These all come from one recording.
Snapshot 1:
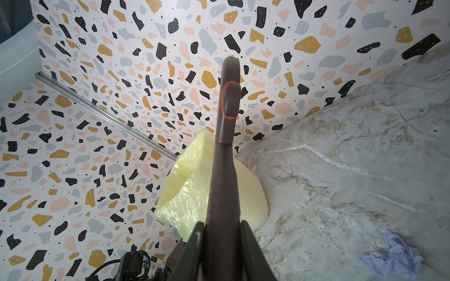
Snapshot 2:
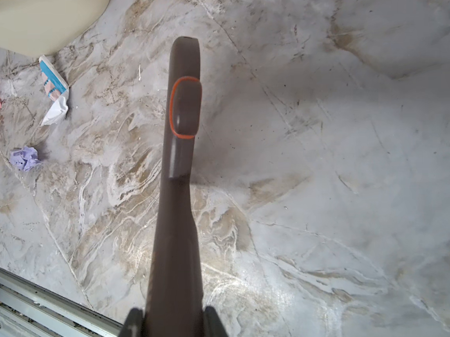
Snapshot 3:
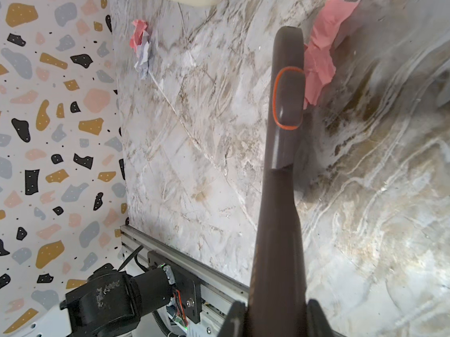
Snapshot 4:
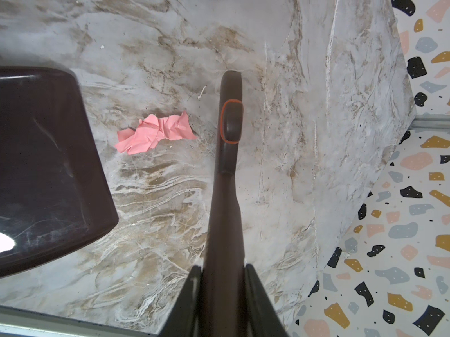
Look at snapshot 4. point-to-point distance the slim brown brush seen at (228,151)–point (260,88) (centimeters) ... 17
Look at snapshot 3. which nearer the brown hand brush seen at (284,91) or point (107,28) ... brown hand brush seen at (284,91)
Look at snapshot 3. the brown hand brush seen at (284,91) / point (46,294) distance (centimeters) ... 79
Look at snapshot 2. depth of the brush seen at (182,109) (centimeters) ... 14
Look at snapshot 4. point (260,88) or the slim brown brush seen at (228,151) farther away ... point (260,88)
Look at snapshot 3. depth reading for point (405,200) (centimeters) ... 17
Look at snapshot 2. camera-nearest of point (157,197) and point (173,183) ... point (173,183)
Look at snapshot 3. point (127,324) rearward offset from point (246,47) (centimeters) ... 14
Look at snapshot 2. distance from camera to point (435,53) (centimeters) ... 25
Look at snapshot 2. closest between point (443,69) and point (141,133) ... point (443,69)
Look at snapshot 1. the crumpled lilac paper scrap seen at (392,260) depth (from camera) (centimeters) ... 24
